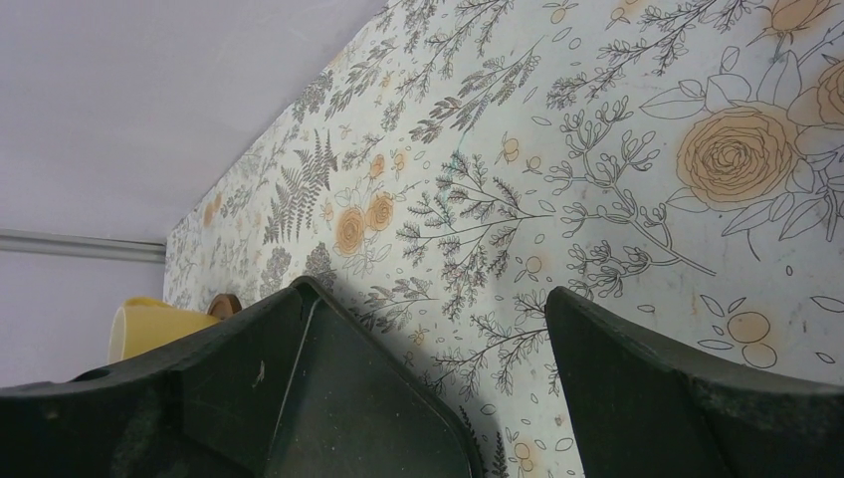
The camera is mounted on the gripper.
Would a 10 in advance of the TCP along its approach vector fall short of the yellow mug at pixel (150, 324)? nope
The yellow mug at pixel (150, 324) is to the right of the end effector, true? nope
